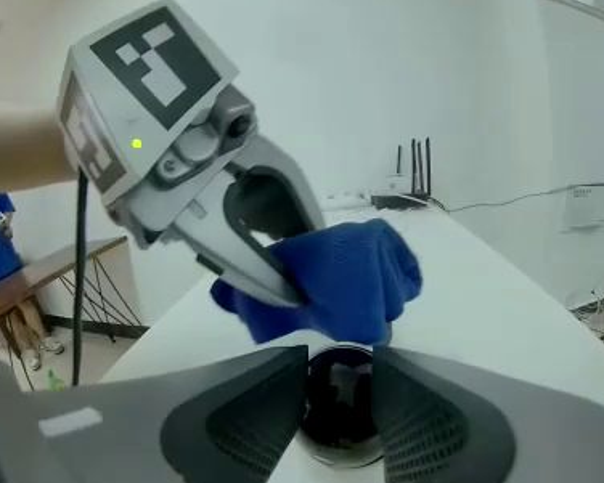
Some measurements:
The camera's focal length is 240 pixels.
The spot at pixel [436, 421] is less than 15cm from camera, true? (yes/no)
=> yes
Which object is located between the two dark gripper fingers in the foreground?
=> A dark, round, shiny object is between the two gripper fingers.
Distance from camera to the spot at pixel [379, 183] minus distance to the cloth @ [333, 275]: what is it?
=> 63.1cm
Find the distance between the spot at pixel [514, 365] and the camera.
=> 17.2cm
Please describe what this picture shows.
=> A gripper bearing black-and-white square markers holds a blue cloth above a white table, while the jaws of another gripper in the foreground are positioned around a dark, round, shiny object.
Tell me how far it is between the cloth @ [333, 275] and the spot at pixel [387, 357].
=> 5.5cm
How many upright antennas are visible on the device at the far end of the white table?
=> Three antennas
